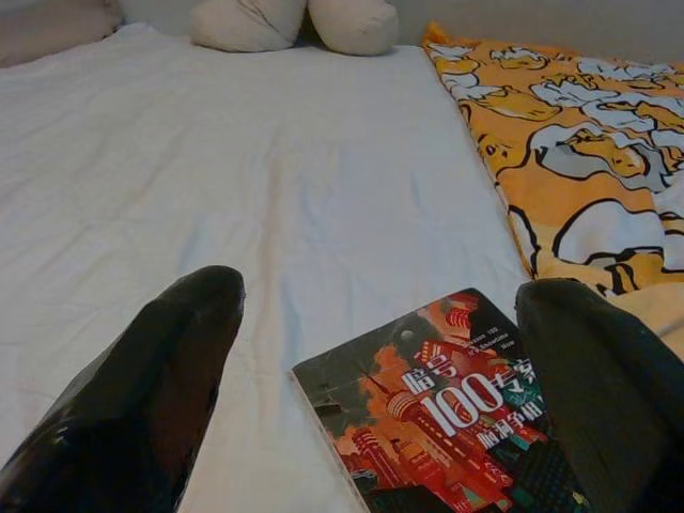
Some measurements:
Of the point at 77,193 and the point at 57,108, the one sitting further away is the point at 57,108.
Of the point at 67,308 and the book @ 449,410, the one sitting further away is the point at 67,308.
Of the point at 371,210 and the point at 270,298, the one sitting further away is the point at 371,210.
